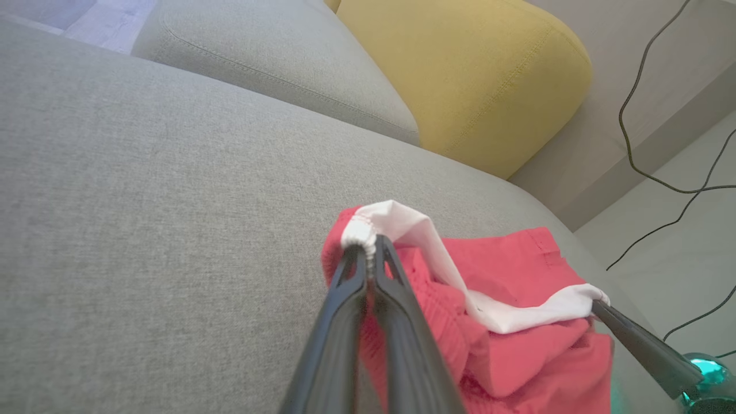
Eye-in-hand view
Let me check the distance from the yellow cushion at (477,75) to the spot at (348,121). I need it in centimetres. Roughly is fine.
It's about 31 cm.

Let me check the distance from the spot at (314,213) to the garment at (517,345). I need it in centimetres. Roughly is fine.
It's about 15 cm.

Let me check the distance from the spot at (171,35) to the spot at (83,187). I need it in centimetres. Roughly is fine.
It's about 39 cm.

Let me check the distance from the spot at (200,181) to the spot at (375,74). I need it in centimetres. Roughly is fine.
It's about 69 cm.

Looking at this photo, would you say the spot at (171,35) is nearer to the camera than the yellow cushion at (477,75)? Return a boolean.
True

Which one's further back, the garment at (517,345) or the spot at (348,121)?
Looks like the spot at (348,121).

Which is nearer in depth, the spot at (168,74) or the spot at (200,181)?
The nearer one is the spot at (200,181).

